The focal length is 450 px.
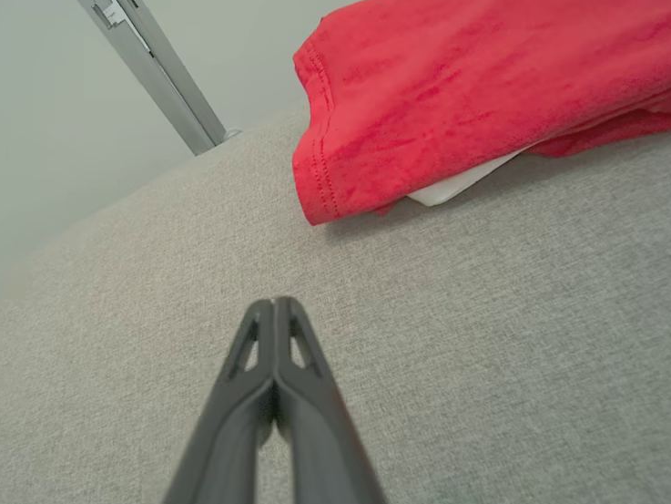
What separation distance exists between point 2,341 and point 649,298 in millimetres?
429

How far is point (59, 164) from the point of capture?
0.693 metres

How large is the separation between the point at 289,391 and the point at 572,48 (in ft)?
0.676

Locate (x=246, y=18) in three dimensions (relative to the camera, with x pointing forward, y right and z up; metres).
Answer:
(0.647, -0.128, 0.338)

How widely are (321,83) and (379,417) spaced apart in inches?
8.38

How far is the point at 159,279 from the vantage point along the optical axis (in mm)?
297

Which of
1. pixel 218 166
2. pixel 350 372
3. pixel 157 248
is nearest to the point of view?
pixel 350 372

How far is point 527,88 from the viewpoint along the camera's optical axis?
210mm

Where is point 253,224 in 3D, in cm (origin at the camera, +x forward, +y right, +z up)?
(29.5, -5.4, 1.9)

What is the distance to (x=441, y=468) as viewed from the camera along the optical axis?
0.165 meters

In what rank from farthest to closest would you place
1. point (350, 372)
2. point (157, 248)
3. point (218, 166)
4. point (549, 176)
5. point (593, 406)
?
1. point (218, 166)
2. point (157, 248)
3. point (549, 176)
4. point (350, 372)
5. point (593, 406)

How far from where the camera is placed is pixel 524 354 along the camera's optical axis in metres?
0.179

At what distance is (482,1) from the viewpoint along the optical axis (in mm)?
242

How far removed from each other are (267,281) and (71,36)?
0.574 m

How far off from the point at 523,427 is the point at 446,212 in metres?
0.108

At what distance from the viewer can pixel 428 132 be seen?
22.2 centimetres

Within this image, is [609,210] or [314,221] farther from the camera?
[314,221]

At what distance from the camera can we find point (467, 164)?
216 millimetres

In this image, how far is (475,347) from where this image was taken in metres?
0.187

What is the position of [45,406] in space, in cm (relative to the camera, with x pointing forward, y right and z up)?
(25.7, -18.6, -9.9)

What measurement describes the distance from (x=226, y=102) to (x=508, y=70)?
1.911 ft

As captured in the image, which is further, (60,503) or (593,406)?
(60,503)
